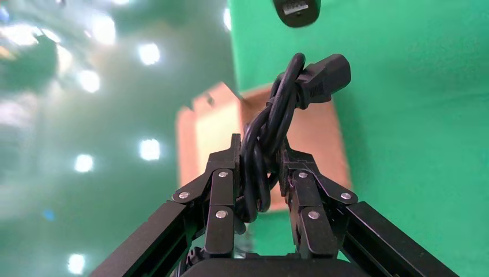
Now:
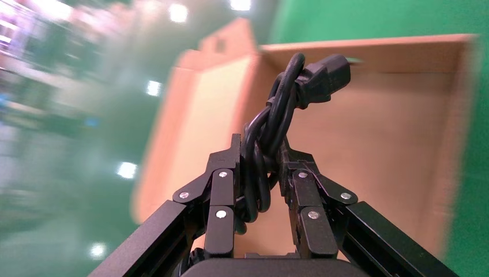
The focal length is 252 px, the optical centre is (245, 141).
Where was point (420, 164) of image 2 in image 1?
[337, 119]
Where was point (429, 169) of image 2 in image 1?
[341, 120]
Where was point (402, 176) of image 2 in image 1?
[332, 127]
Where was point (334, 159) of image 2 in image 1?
[300, 131]
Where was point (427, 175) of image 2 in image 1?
[341, 123]
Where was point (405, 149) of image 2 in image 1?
[329, 115]
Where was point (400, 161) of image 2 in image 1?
[329, 121]
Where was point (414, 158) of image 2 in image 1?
[334, 118]
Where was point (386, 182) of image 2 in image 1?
[326, 132]
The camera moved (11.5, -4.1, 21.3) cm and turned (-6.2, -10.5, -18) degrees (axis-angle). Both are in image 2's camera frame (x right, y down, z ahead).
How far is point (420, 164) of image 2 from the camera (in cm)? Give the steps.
Match in image 1: (337, 119)
Lens distortion: small
Corrected for the turn = (337, 119) rotated by (6.2, 10.5, 18) degrees = (401, 129)
Shift in y = 129 - 164 = -35 px
Pixels from centre = 129 - 141 = -12 px
Depth = (focal length × move down - pixels from centre × move ahead) / shift = (252 × (-4.1) - (-12) × 21.3) / (-35) = (-1033.2 - (-255.6)) / (-35) = -777.6 / (-35) = 22.2 cm
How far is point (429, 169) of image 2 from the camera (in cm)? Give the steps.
Match in image 1: (341, 120)
Lens distortion: small
Corrected for the turn = (341, 120) rotated by (6.2, 10.5, 18) degrees = (406, 131)
Shift in y = 131 - 169 = -38 px
Pixels from centre = 131 - 141 = -10 px
Depth = (focal length × move down - pixels from centre × move ahead) / shift = (252 × (-4.1) - (-10) × 21.3) / (-38) = (-1033.2 - (-213)) / (-38) = -820.2 / (-38) = 21.6 cm
